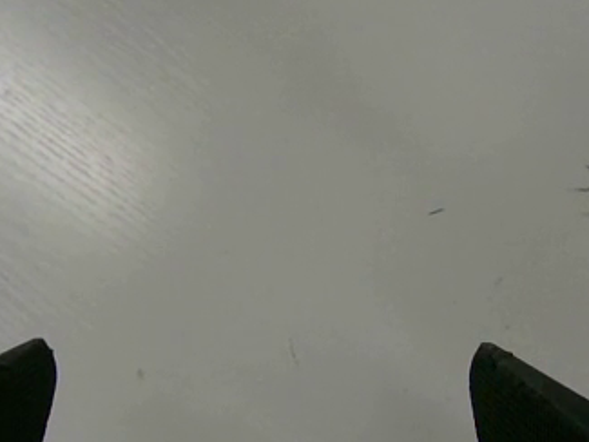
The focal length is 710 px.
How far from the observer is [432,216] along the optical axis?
0.35 m

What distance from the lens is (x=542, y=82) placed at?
36.2cm

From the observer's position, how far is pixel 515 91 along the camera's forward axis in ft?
1.18

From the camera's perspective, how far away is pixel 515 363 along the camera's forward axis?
0.13 meters

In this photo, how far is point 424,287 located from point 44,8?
221 mm

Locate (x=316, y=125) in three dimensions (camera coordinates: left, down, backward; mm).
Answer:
(-10, -45, -344)

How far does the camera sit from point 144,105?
333 mm

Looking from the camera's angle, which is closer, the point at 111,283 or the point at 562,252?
the point at 111,283

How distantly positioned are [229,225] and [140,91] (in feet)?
0.24

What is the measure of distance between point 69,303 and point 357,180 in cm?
14.7

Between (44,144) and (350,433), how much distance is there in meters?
0.20

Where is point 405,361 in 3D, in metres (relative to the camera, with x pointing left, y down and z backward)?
(-0.054, 0.068, -0.342)

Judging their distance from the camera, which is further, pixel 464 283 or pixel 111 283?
pixel 464 283

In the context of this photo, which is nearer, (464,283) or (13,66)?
(13,66)

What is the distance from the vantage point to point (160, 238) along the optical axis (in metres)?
0.33

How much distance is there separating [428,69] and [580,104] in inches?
3.19

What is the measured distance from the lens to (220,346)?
33.1cm

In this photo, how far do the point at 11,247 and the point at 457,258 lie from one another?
210 millimetres

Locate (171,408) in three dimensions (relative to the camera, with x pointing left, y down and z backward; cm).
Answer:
(5.7, 8.7, -32.6)

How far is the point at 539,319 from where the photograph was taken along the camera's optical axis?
1.158 ft

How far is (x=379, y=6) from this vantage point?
0.35m
